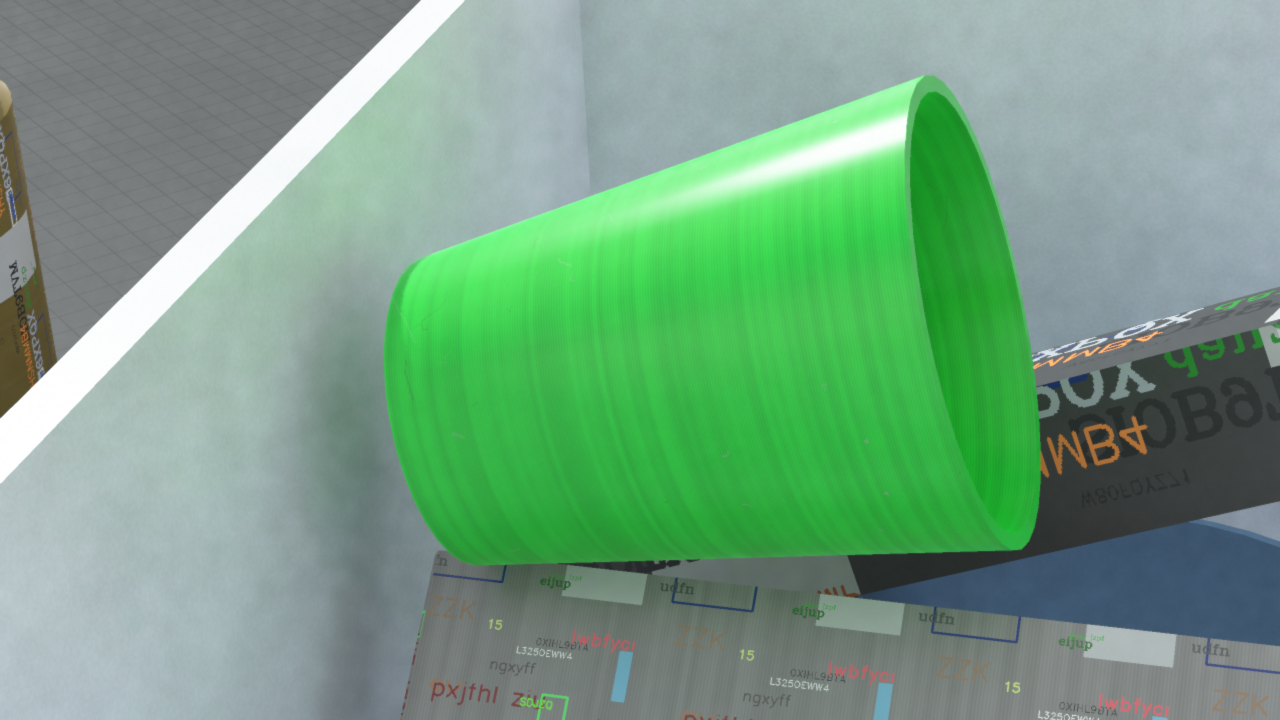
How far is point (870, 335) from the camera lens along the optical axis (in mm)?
420

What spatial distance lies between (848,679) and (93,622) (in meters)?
0.144

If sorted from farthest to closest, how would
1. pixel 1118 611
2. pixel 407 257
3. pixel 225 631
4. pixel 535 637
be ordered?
pixel 1118 611, pixel 407 257, pixel 535 637, pixel 225 631

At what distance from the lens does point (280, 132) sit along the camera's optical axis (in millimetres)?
929

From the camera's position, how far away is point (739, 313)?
1.414ft

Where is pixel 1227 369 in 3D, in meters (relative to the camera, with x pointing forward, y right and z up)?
(0.500, 0.116, -0.002)

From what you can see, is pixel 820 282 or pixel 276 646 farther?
pixel 276 646

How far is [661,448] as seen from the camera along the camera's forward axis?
442 mm

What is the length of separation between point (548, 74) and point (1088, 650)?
21.6 centimetres

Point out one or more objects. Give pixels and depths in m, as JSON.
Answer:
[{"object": "cup", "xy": [732, 358], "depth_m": 0.432}]

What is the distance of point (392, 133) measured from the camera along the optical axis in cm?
51.1

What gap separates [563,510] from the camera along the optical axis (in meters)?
0.457

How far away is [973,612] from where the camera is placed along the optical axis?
47.0cm

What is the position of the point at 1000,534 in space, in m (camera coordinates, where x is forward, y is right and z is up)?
(0.442, 0.063, -0.031)

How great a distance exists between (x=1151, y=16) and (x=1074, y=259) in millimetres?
66

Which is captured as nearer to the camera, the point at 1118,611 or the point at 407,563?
the point at 407,563

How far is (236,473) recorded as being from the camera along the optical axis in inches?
17.75

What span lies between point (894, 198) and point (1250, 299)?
0.469 ft
